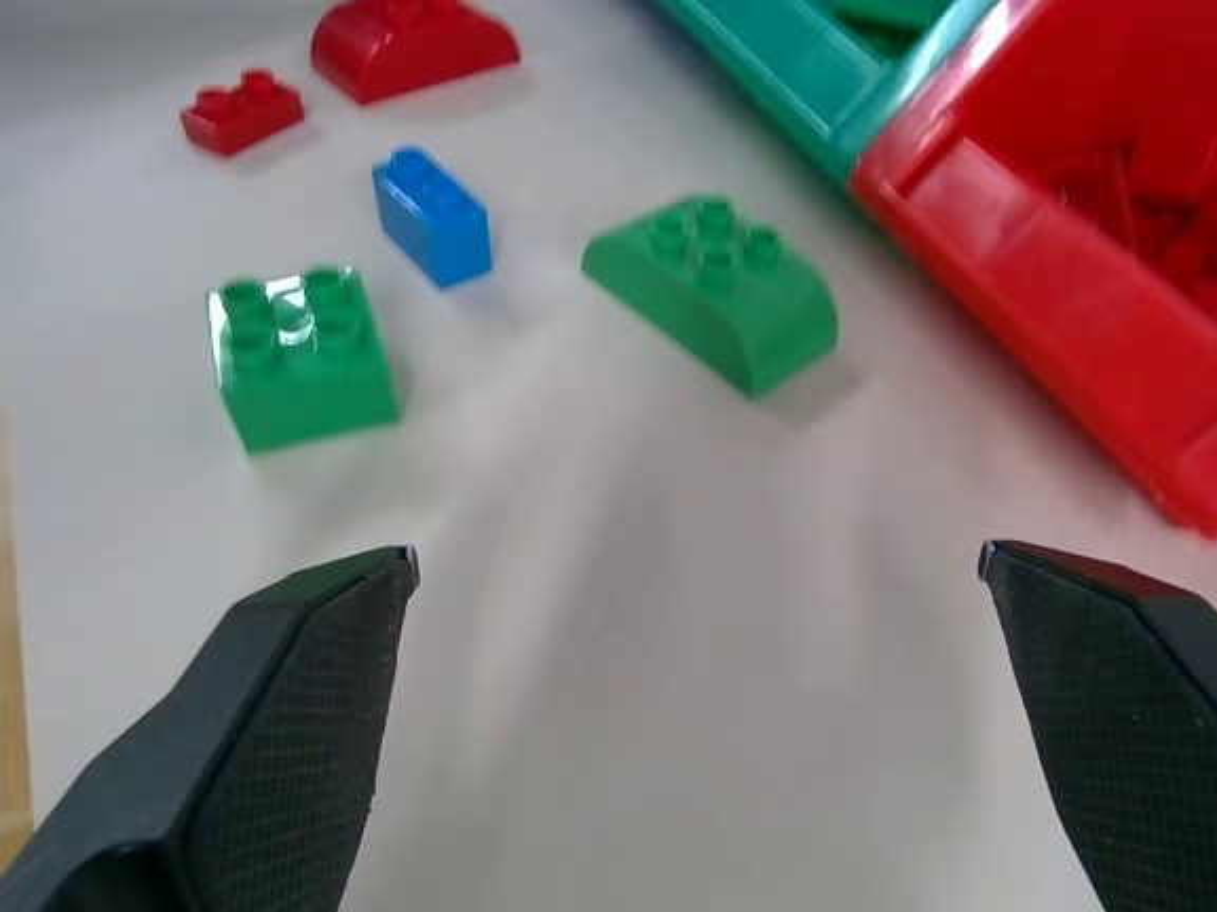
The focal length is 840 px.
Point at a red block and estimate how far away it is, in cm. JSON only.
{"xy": [227, 121], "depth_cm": 24.6}
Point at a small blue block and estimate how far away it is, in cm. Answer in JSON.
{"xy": [434, 216], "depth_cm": 21.4}
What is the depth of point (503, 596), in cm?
16.9
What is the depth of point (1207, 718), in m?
0.064
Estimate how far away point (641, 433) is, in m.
0.202
